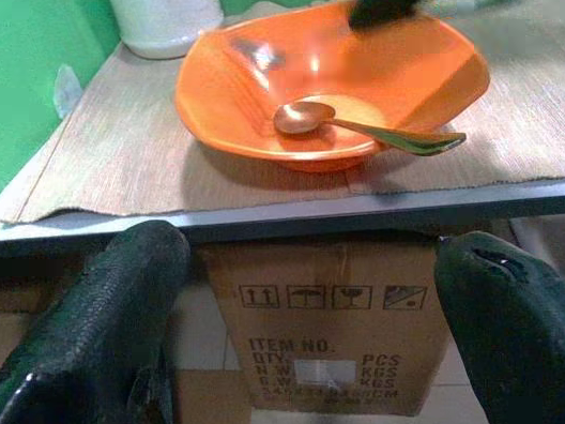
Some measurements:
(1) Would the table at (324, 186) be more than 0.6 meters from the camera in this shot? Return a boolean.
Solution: False
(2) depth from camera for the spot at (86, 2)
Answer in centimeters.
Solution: I'd estimate 38.0 centimeters.
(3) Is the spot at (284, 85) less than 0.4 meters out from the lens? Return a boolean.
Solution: True
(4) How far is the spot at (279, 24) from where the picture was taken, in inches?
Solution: It's roughly 13.0 inches from the lens.
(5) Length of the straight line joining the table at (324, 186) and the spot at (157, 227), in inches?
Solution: I get 7.7 inches.
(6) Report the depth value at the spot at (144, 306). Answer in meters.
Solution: Somewhere near 0.074 meters.
